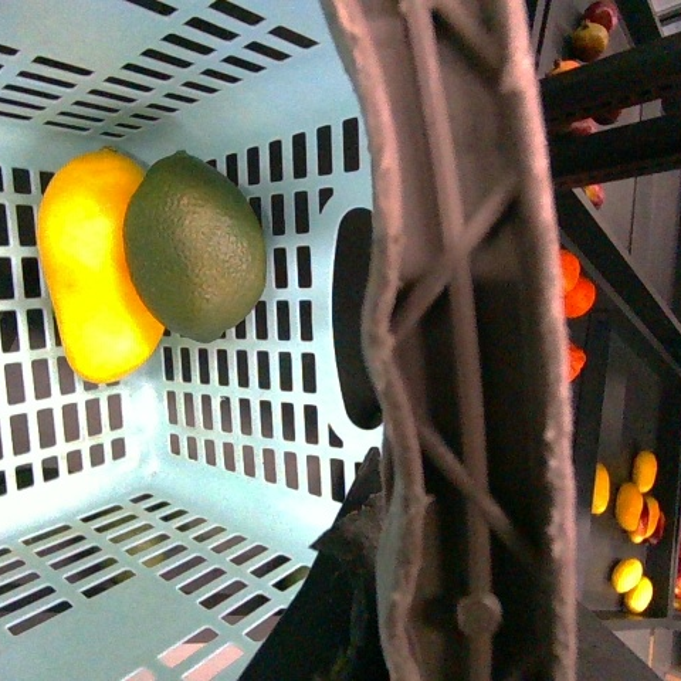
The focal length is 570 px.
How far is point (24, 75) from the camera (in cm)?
21.6
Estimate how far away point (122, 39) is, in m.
0.198
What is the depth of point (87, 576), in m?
0.258
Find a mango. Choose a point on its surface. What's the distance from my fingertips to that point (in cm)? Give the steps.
Where the fingertips would meet: pixel (406, 467), depth ≈ 10.2 cm
Mango: pixel (95, 270), depth ≈ 25.4 cm
Forward = object depth − fingertip depth = 25.4 − 10.2 = 15.2 cm
Right of the fingertips ≈ -12.7 cm
Down from the fingertips ≈ -5.6 cm
Straight-line distance = √(forward² + right² + down²) = √(15.2² + (-12.7)² + (-5.6)²) = 20.6 cm
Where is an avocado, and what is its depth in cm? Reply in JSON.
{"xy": [196, 243], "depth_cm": 24.8}
